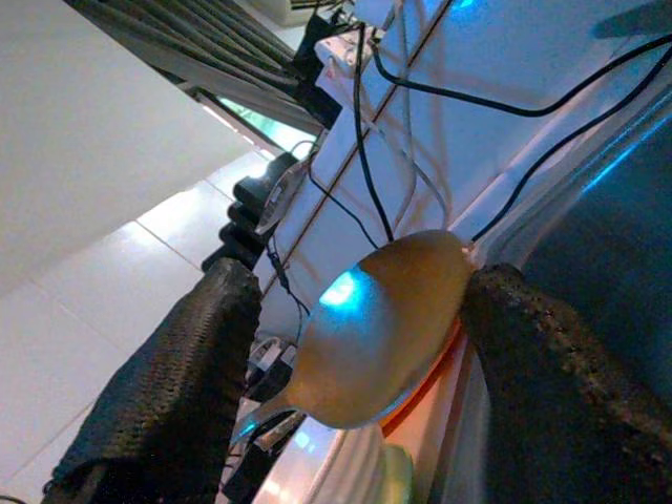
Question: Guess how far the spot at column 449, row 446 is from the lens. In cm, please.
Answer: It's 29.4 centimeters away.

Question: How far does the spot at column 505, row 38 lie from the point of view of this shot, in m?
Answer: Its depth is about 0.434 meters.

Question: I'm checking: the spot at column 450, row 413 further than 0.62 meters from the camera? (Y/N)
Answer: N.

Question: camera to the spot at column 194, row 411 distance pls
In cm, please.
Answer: It's roughly 6.4 centimeters from the lens.

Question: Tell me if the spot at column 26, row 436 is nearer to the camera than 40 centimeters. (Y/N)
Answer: N.

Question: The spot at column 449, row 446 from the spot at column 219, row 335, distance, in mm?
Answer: They're about 272 millimeters apart.

